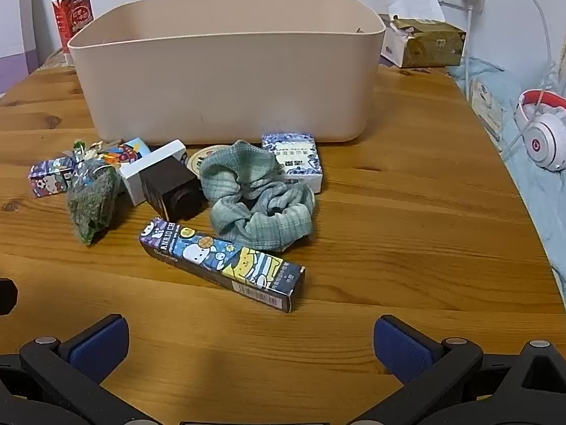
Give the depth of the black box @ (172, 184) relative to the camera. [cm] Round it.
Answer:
around 28 centimeters
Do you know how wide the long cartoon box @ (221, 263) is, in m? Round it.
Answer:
around 0.03 meters
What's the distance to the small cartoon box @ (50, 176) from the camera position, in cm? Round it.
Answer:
around 31 centimeters
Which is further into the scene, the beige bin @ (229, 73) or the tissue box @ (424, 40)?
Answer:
the tissue box
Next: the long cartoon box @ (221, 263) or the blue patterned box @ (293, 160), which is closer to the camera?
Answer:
the long cartoon box
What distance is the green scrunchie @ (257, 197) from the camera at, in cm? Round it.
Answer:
around 29 centimeters
